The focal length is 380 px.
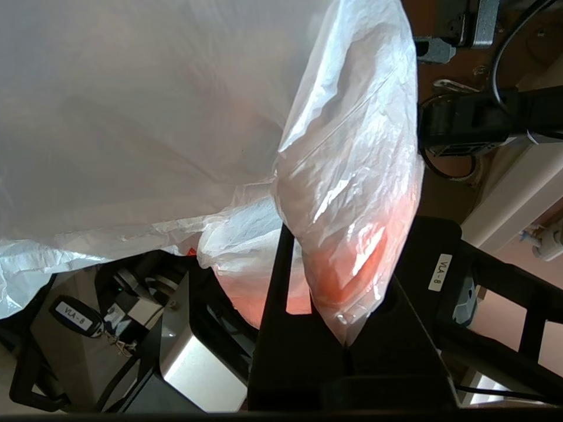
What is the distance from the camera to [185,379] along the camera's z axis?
38.8cm

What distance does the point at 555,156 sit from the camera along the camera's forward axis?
62.5 cm

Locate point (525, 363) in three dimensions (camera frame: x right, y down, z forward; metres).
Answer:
(0.196, 0.123, 0.298)

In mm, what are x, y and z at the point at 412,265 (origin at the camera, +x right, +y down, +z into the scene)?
(115, 48, 331)

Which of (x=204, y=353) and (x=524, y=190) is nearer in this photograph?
(x=204, y=353)

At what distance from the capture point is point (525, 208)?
734mm

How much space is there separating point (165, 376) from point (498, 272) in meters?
0.330

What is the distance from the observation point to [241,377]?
0.462m

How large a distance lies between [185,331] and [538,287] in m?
0.343

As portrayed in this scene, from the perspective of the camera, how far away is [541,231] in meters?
1.092

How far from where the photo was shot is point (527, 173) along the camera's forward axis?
2.218 feet

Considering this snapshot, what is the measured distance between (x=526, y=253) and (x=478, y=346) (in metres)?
1.014

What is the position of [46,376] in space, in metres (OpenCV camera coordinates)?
(-0.336, 0.237, 0.538)

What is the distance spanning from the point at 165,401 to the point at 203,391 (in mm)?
47

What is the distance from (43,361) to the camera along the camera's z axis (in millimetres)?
513

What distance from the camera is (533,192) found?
68.9 cm

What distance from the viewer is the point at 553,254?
1.058 metres

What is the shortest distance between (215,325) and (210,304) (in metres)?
0.029

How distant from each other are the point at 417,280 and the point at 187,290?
0.844ft
